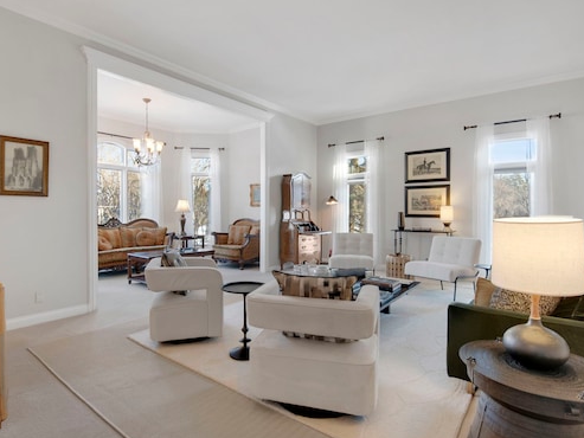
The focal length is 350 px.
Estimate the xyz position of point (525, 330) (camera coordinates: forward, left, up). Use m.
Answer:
(1.69, -1.06, -0.51)

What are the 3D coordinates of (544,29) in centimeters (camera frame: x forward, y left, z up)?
(394, -273, 207)

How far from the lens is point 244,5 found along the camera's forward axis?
3313 mm

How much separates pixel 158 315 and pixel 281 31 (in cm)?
318

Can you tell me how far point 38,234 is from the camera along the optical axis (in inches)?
139

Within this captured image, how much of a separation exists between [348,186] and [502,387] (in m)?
6.11

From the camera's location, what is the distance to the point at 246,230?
7.72 m

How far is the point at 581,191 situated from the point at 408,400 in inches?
187

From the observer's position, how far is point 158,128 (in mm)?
8038

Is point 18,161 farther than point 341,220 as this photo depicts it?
No

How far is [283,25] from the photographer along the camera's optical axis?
370 cm

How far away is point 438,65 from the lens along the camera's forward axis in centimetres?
486

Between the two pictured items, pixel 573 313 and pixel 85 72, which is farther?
pixel 85 72

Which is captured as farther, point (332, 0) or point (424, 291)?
point (424, 291)

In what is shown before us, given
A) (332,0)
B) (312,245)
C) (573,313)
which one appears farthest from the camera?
(312,245)

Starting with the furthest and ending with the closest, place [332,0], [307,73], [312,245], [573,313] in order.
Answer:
[312,245] > [307,73] > [332,0] > [573,313]

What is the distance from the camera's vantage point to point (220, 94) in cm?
552

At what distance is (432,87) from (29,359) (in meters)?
6.18

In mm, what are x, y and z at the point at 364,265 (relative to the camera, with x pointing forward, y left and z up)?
(5312, -1054, -689)

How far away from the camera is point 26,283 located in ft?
11.3

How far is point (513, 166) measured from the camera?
5723mm

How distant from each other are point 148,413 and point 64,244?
2.48 m

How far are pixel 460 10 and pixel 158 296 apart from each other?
398 cm
